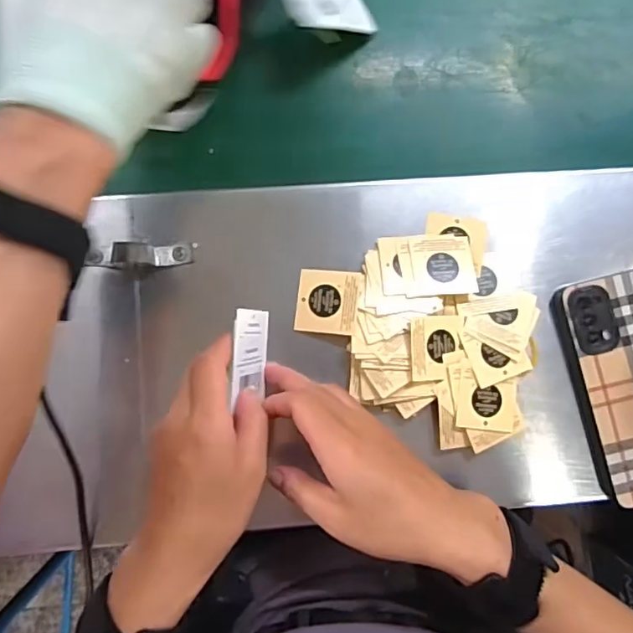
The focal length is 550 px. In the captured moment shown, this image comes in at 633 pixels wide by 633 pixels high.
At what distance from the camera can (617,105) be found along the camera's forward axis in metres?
0.44

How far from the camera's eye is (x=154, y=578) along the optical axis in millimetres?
291

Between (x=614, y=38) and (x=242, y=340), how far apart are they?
38.9 centimetres

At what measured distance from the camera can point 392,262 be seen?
1.271 feet

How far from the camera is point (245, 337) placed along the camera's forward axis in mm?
348

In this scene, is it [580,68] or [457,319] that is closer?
[457,319]

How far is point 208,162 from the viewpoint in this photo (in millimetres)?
420

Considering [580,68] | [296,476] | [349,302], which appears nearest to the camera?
[296,476]

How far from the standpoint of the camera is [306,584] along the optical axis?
0.36 m

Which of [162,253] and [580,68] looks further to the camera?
[580,68]

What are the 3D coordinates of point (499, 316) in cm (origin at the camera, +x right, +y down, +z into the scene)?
(13.1, 0.0, 39.1)

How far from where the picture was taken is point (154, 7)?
28.9cm

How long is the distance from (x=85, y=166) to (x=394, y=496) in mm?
236

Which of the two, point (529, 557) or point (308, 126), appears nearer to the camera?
point (529, 557)

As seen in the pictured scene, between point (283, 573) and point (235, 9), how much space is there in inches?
14.30

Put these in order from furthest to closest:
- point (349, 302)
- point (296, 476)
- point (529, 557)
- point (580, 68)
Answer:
point (580, 68)
point (349, 302)
point (296, 476)
point (529, 557)

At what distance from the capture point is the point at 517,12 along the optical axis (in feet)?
1.49

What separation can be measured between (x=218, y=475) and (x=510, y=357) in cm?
21.7

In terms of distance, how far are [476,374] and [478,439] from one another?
1.75 inches

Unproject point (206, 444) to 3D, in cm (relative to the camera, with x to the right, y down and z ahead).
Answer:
(-5.8, 6.8, 29.6)

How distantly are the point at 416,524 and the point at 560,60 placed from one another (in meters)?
0.38

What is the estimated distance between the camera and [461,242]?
0.39 m

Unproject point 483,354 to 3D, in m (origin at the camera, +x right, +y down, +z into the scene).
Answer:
(0.118, 0.027, 0.386)
